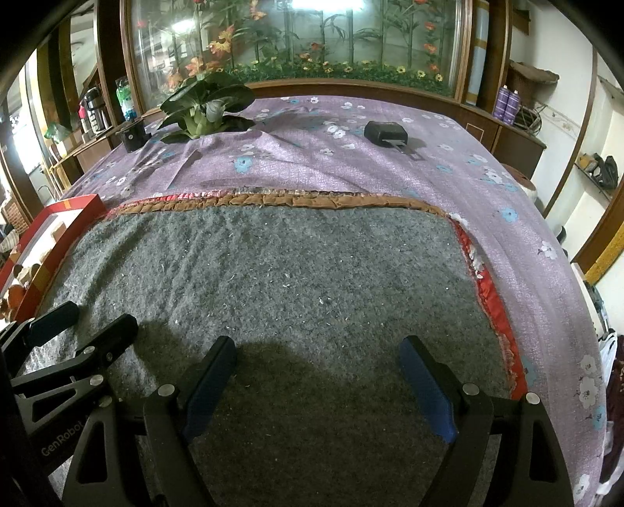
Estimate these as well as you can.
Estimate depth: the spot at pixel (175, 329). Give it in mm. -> Approximately 122 mm.
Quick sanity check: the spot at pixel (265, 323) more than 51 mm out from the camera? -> Yes.
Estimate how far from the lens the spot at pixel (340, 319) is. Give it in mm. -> Around 126 mm.
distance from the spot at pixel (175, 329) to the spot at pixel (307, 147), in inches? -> I'd say 9.9 in.
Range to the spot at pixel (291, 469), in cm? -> Around 8.1 cm.
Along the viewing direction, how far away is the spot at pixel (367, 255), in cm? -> About 15.2 cm from the camera.
